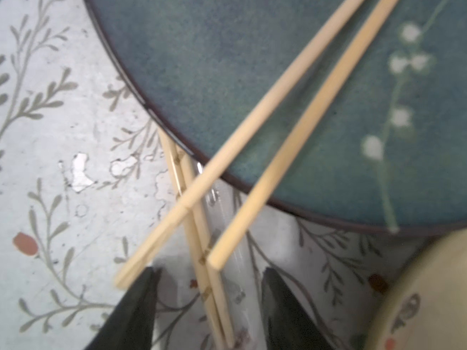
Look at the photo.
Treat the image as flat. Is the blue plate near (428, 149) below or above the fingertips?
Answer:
Above
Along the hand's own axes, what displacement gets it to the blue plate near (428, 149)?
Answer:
7.9 centimeters right, 4.9 centimeters up and 1.5 centimeters forward
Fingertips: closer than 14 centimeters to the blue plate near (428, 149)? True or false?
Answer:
True
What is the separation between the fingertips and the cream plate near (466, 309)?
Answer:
10.9 centimeters
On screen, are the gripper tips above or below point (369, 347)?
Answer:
Above
